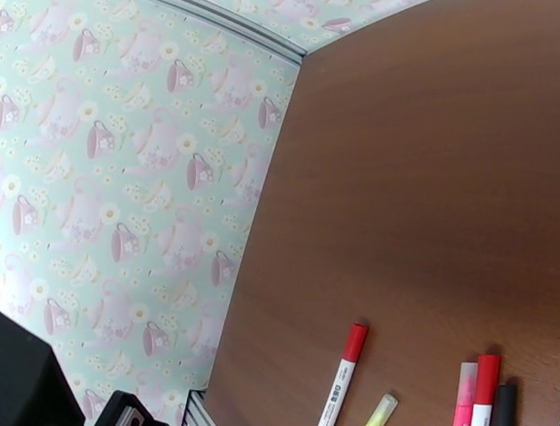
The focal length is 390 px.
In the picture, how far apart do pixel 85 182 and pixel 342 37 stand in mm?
505

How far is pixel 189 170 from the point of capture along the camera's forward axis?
2.241 feet

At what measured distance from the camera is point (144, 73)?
63.2cm

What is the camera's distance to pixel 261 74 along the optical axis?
29.16 inches

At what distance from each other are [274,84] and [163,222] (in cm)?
35.2

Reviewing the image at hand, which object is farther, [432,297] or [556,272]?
[432,297]

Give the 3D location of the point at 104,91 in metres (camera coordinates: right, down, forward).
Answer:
(-0.310, -0.224, 0.600)

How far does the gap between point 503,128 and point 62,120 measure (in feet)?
2.11

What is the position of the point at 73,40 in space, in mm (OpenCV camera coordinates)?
(-372, -325, 559)

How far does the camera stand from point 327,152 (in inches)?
21.29

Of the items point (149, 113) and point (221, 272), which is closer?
point (149, 113)

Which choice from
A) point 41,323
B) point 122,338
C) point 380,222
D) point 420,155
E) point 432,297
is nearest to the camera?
point 432,297

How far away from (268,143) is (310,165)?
0.21 metres

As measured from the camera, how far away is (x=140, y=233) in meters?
0.65

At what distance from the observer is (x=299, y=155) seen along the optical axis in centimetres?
60.5

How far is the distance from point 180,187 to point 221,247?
137 mm

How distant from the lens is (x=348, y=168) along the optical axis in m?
0.49

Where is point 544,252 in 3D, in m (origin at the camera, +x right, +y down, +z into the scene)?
(0.199, 0.024, 0.235)

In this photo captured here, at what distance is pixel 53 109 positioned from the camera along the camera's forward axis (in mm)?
556

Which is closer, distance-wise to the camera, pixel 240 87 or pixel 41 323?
pixel 41 323

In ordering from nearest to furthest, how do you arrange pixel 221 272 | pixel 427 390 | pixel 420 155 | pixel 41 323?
pixel 427 390 < pixel 420 155 < pixel 41 323 < pixel 221 272

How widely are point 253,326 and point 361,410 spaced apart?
0.26 metres

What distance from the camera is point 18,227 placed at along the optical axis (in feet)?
1.76
